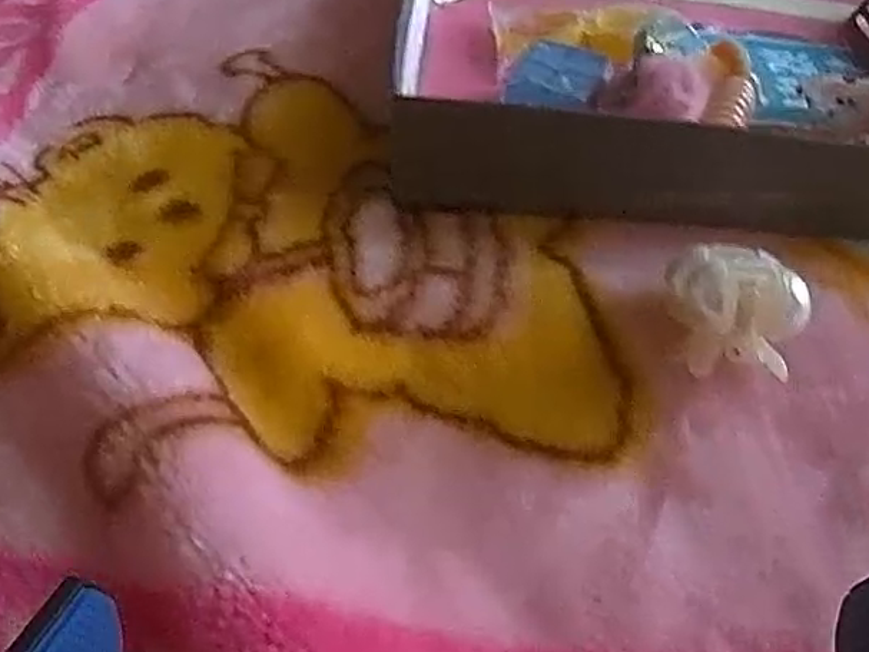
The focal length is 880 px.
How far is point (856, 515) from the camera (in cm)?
21.2
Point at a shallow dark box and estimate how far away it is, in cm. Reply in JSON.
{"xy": [762, 188], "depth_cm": 27.3}
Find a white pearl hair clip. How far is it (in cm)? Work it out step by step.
Pixel: (736, 305)
Edge pixels: (666, 309), (812, 314)
Apparent size = sqrt((812 - 666)**2 + (314 - 309)**2) = 146 px
Real size ~ 4.0 cm
Depth = focal length * real size / apparent size = 880 * 4.0 / 146 = 24.1 cm
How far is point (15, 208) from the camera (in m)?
0.254
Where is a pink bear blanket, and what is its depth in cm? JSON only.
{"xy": [476, 525], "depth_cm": 20.5}
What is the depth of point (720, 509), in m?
0.213
